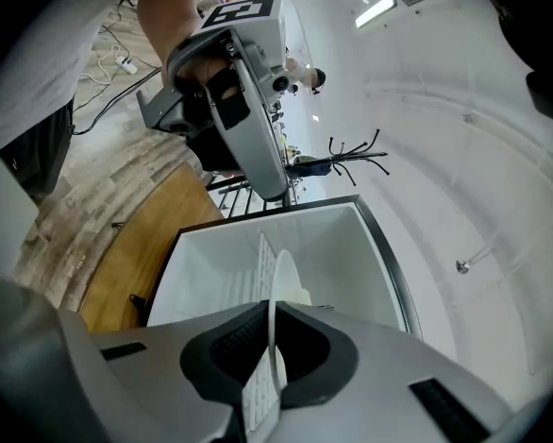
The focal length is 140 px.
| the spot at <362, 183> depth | 415 cm |
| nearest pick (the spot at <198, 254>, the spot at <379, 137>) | the spot at <198, 254> |
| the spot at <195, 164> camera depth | 185 cm |
